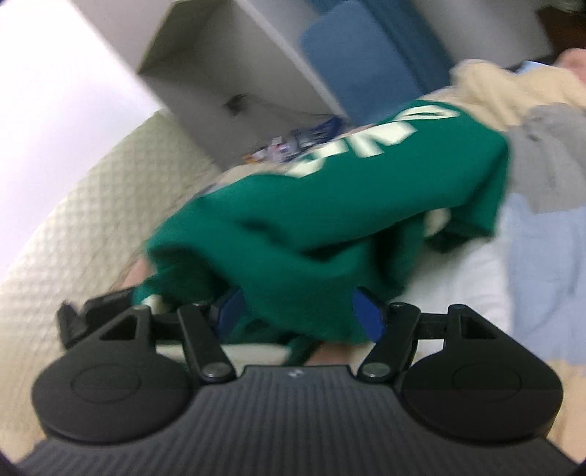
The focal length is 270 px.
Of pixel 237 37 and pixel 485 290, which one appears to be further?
pixel 237 37

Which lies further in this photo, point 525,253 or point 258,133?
point 258,133

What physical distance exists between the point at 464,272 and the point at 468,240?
37 millimetres

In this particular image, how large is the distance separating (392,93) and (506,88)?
0.843 m

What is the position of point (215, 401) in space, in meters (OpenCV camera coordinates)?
(-0.016, 0.035, 0.045)

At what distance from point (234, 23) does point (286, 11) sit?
0.345 m

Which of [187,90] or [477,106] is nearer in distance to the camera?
[477,106]

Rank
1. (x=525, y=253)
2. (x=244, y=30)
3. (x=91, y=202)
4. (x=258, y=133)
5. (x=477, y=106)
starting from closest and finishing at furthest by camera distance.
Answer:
(x=525, y=253)
(x=477, y=106)
(x=91, y=202)
(x=244, y=30)
(x=258, y=133)

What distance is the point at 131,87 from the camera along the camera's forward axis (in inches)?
39.19

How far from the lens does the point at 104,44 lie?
0.868m

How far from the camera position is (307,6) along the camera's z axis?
133.5 centimetres

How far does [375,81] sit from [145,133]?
1014mm

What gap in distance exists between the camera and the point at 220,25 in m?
1.040

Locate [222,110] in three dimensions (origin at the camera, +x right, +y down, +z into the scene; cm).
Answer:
(-38.9, -62.9, 131.0)

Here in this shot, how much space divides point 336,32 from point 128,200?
1093mm

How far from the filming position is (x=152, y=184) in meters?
0.942

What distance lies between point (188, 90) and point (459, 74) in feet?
4.087

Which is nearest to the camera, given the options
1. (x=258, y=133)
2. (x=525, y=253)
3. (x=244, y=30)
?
(x=525, y=253)

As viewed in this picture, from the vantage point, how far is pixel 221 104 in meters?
1.306

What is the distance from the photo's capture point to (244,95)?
132.9 centimetres

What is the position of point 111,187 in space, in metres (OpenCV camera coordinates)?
(-0.681, -0.153, 0.828)

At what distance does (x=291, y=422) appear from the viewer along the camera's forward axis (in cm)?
4.0

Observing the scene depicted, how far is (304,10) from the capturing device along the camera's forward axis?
1.288 meters
